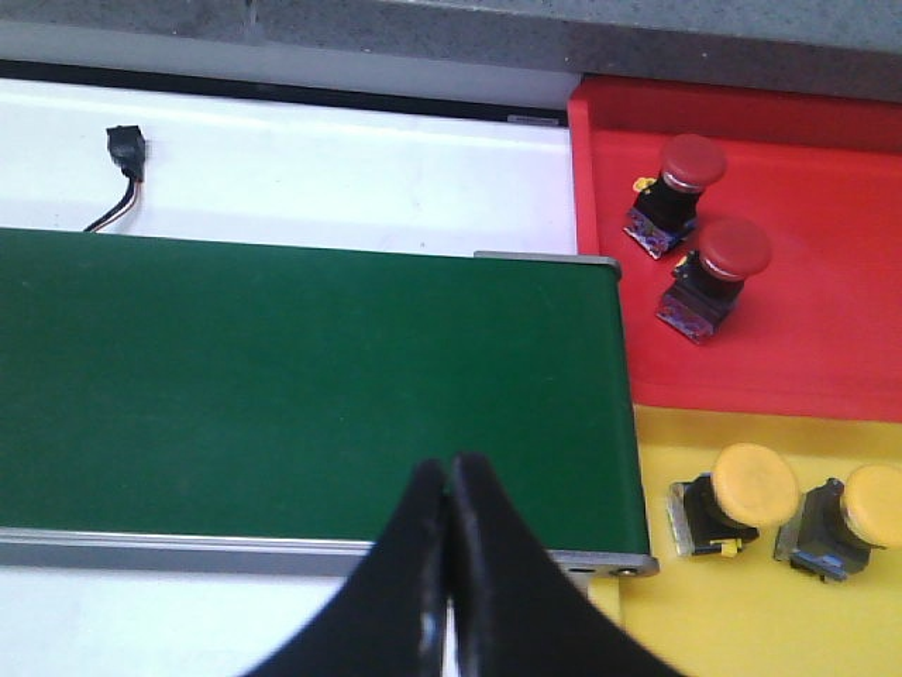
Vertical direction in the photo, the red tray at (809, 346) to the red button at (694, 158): up.
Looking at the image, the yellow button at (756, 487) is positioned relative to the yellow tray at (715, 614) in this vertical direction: up.
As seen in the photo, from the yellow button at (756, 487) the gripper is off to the left.
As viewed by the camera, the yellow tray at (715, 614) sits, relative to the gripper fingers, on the right.
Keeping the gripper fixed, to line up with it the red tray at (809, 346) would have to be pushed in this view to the left.
